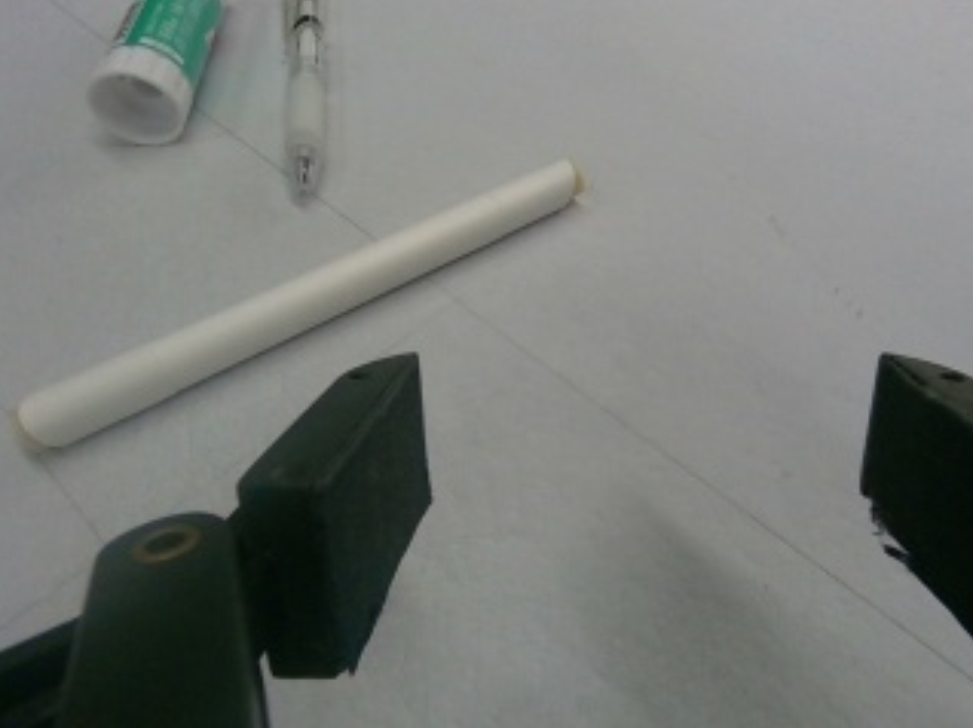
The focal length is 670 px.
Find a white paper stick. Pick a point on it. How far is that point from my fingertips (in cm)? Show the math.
Where the fingertips would meet: pixel (638, 398), depth ≈ 11.2 cm
White paper stick: pixel (74, 408), depth ≈ 14.0 cm
Ahead = object depth - fingertip depth = 14.0 - 11.2 = 2.8 cm
Right of the fingertips ≈ -11.7 cm
Down from the fingertips ≈ 0.4 cm
Straight-line distance = √(ahead² + right² + down²) = √(2.8² + (-11.7)² + 0.4²) = 12.0 cm
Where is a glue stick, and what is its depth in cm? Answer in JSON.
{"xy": [142, 84], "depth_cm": 19.3}
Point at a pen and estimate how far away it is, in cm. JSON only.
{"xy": [304, 93], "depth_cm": 22.3}
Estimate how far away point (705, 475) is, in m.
0.149
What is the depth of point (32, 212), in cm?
19.0
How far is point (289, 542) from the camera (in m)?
0.065
